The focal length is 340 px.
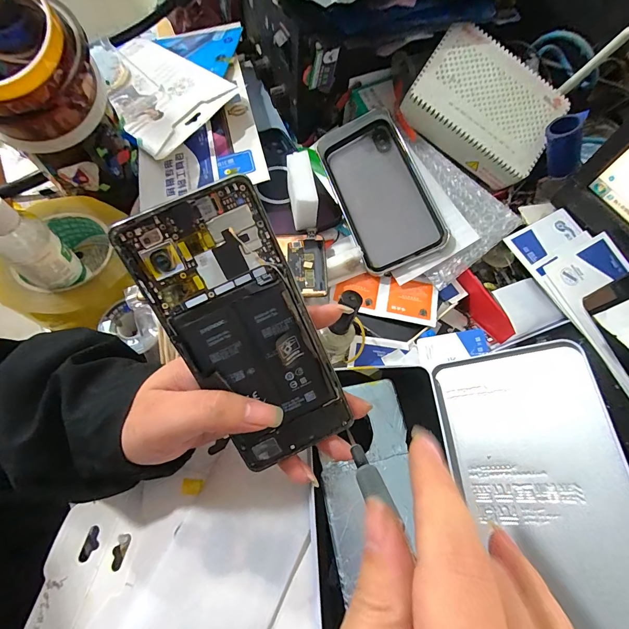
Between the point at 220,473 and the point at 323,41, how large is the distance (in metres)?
0.38

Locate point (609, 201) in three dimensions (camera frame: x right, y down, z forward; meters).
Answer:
(0.253, -0.097, 0.289)

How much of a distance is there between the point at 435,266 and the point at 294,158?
0.545ft

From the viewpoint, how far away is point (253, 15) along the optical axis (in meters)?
0.42

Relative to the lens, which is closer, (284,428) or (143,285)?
(143,285)

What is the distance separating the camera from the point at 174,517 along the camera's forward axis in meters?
0.24

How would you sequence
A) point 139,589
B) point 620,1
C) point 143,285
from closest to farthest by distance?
point 143,285
point 139,589
point 620,1

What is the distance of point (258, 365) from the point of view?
0.635 ft

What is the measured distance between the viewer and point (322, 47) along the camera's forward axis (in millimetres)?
310

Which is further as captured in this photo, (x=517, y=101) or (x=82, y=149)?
(x=517, y=101)

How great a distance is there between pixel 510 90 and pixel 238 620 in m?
0.49

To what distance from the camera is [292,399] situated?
8.02 inches

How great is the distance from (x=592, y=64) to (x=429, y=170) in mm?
168

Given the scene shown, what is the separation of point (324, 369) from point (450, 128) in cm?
27.7

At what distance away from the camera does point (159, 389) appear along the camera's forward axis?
189 mm

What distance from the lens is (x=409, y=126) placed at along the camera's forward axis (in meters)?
0.34

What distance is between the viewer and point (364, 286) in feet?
1.05

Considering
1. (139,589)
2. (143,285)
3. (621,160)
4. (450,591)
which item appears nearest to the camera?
(450,591)

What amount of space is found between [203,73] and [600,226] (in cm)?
43.4

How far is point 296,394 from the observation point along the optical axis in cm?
20.3

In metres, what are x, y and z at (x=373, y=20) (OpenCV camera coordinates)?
(0.050, -0.247, 0.283)

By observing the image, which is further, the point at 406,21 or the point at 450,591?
the point at 406,21

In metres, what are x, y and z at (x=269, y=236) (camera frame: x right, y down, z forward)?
(-0.024, -0.042, 0.180)
